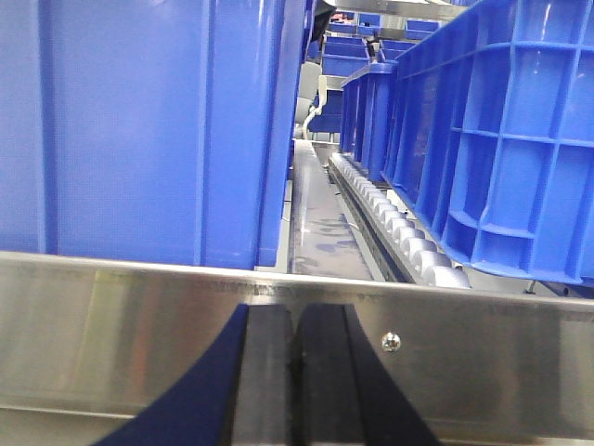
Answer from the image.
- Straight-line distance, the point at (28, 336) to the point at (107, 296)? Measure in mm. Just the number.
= 40
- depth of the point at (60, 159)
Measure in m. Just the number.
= 0.217
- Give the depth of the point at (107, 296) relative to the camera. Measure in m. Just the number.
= 0.230
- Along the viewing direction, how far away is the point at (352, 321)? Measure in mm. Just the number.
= 100
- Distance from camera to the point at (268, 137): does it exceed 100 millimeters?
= yes
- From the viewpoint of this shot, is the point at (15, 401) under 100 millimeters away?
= no
